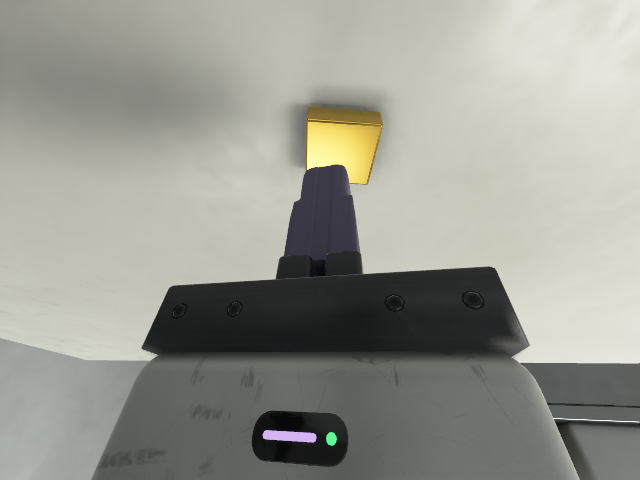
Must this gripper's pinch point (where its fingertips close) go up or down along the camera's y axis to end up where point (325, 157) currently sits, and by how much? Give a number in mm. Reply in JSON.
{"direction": "up", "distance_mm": 36}

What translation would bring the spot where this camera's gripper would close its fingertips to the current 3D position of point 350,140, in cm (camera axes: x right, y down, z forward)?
(1.5, -4.4, 3.7)

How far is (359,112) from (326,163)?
0.040 m

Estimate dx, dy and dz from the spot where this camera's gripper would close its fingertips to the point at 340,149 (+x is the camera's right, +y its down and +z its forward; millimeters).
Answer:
(8, -40, 42)

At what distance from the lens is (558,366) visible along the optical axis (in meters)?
2.322

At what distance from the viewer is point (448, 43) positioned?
13.7 centimetres

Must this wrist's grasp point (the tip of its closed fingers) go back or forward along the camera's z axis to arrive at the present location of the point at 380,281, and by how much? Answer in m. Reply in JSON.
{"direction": "back", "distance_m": 0.064}

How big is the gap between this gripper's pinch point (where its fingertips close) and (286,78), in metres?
0.086

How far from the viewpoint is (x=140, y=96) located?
6.58 inches

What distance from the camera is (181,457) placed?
0.050 meters

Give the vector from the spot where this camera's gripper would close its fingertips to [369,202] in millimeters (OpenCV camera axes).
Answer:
(41, -12, 105)

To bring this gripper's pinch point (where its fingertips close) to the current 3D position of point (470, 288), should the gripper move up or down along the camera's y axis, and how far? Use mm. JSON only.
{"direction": "down", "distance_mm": 35}

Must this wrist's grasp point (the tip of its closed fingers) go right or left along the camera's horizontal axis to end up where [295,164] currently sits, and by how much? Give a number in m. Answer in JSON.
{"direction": "left", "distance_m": 0.026}

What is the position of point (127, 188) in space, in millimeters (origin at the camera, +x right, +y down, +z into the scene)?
(-182, -49, 234)

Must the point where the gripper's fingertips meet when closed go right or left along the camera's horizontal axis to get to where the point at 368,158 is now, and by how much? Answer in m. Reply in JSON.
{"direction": "right", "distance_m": 0.029}

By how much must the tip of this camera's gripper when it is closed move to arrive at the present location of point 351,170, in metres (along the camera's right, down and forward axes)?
(0.018, -0.029, 0.056)

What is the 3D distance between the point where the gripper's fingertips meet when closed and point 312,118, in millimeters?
61

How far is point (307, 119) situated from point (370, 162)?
54 millimetres

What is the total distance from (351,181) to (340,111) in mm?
50

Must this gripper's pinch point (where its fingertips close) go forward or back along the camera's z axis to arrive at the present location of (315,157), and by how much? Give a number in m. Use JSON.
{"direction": "forward", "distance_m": 0.048}
